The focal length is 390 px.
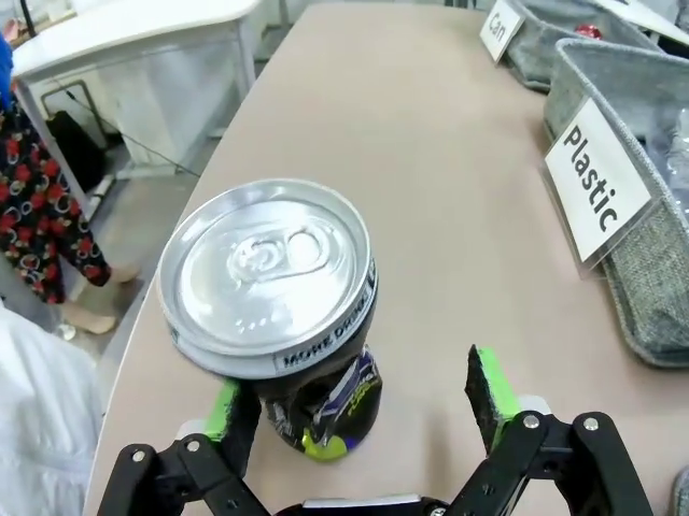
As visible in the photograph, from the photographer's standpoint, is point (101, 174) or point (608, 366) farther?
point (101, 174)

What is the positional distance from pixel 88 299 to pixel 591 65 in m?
1.588

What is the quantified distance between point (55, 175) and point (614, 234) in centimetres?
122.7

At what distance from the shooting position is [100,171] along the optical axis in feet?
5.742

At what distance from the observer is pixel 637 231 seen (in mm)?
193

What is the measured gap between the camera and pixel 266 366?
3.22 inches

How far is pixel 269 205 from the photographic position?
0.342ft

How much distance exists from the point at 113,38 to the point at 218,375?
975 mm

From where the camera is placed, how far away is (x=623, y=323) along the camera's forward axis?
20.6 centimetres

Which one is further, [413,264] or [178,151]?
[178,151]

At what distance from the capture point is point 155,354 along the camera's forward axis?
21.4 cm

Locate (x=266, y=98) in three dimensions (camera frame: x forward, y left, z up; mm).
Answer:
(393, 87, 181)

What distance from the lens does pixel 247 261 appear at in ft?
0.305

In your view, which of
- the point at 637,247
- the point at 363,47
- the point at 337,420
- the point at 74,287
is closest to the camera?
the point at 337,420

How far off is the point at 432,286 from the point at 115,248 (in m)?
1.594

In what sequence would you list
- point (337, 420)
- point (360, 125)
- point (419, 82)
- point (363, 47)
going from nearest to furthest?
point (337, 420)
point (360, 125)
point (419, 82)
point (363, 47)

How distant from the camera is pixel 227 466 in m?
0.087

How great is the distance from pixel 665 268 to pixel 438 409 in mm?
153

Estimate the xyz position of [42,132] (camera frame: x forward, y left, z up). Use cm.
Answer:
(106.4, 111.7, 48.4)

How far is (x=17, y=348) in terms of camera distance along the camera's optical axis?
0.973ft

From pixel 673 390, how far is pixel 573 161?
183mm

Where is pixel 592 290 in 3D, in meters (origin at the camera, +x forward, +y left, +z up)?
(0.229, -0.167, -0.018)

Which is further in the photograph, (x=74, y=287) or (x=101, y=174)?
(x=101, y=174)
